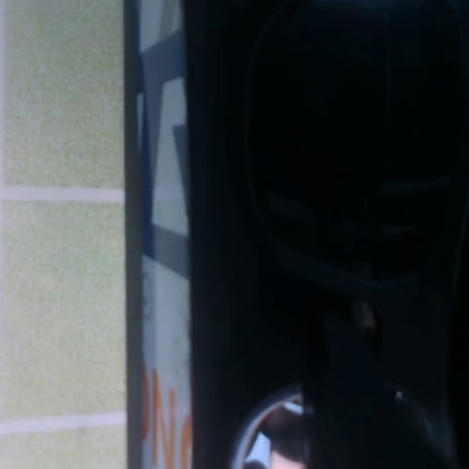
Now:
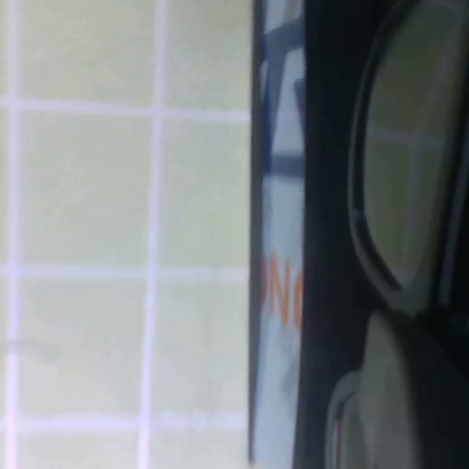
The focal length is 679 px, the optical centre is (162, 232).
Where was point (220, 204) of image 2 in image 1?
[91, 321]
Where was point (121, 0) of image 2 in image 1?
out of view
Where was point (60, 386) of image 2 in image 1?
out of view
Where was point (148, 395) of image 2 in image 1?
out of view
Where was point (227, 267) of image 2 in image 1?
[103, 410]
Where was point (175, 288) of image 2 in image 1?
[26, 445]
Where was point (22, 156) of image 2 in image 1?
out of view
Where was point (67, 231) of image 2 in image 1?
out of view
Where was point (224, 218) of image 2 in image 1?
[98, 340]
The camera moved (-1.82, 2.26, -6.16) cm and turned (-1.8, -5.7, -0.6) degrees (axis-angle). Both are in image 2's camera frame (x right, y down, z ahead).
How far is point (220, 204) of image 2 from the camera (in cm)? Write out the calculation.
Same point in image 1: (91, 321)
Lens distortion: small
Corrected for the turn = (91, 321) rotated by (1.8, 5.7, 0.6) degrees = (158, 299)
Shift in y = 299 - 204 = 95 px
Pixels from centre = 299 - 232 = 67 px
Depth = (focal length * move down - pixels from centre * move ahead) / shift = (679 * 2.26 - 67 * (-6.16)) / 95 = (1534.54 - (-412.72)) / 95 = 1947.26 / 95 = 20.5 cm
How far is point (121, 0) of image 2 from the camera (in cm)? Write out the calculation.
Same point in image 1: out of view, so can't triangulate
Estimated depth ~ 19.1 cm
